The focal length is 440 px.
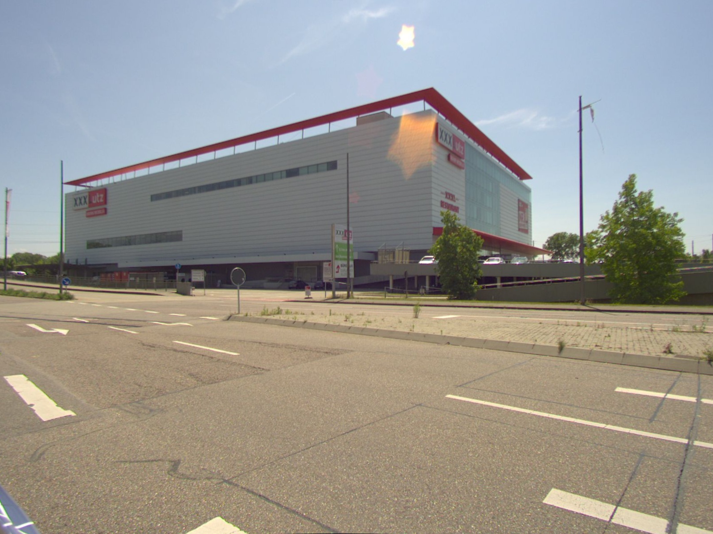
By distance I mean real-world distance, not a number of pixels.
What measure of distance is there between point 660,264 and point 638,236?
2038 mm

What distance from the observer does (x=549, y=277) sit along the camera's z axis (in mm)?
42780

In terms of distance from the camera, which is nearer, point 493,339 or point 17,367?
point 17,367

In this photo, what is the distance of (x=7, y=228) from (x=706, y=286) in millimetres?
62503

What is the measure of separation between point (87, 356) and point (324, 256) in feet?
231

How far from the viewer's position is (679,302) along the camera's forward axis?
29208 millimetres

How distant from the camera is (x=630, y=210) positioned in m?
27.4

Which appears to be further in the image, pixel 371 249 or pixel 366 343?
pixel 371 249

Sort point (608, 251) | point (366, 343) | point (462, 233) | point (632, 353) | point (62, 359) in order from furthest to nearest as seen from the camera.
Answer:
point (462, 233)
point (608, 251)
point (366, 343)
point (62, 359)
point (632, 353)

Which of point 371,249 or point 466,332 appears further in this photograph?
point 371,249

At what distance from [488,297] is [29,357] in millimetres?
30757

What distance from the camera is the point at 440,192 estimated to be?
238 ft

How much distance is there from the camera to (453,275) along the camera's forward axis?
3212cm

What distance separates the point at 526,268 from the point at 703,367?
3866 cm

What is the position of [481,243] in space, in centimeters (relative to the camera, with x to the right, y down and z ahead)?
(912, -168, 3300)

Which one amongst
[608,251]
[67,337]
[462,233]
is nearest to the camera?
[67,337]

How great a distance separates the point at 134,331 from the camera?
50.3 ft

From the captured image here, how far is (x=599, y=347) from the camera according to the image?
891 cm

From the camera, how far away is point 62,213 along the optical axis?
3696 centimetres

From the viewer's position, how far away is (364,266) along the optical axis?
2993 inches

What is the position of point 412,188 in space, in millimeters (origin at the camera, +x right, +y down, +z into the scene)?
(8866, -12024, 70799)

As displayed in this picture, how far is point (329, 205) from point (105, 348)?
69.8 metres

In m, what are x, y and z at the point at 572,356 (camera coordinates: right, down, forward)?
(3.89, 1.56, 8.16)
